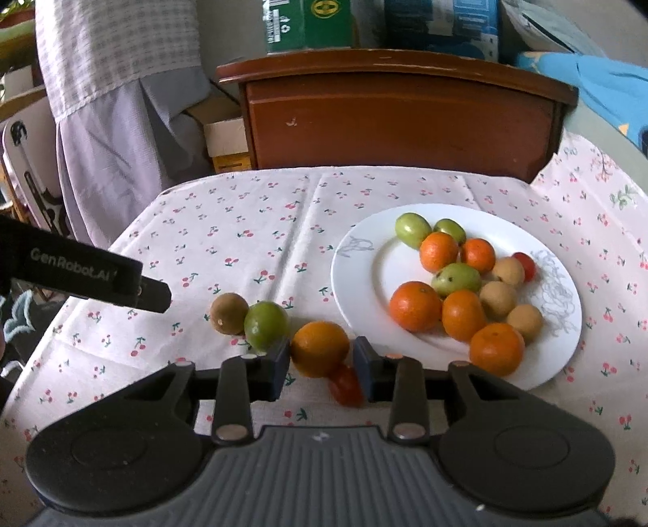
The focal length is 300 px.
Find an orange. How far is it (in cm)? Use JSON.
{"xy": [415, 304], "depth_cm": 17.2}
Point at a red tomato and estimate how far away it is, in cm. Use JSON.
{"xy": [345, 388], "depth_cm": 14.6}
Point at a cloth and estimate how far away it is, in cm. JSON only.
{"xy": [262, 235], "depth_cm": 29.1}
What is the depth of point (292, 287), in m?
0.229
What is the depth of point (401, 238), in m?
0.248
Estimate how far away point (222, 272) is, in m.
0.252
